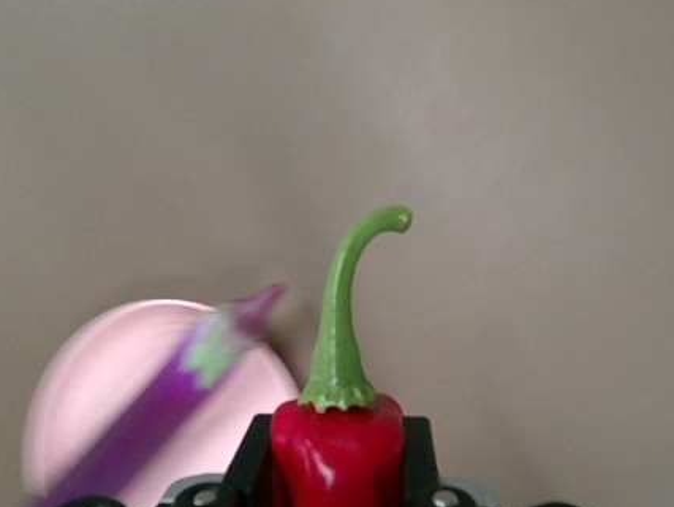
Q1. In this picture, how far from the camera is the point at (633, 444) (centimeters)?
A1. It's 32.9cm away.

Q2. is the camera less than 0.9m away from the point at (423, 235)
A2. yes

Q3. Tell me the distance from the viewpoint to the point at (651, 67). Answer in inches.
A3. The point at (651, 67) sits about 13.6in away.

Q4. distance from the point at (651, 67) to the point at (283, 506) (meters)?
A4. Just about 0.328m.

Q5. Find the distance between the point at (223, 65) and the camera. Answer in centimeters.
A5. The depth is 43.5cm.

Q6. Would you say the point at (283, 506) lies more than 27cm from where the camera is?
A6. no

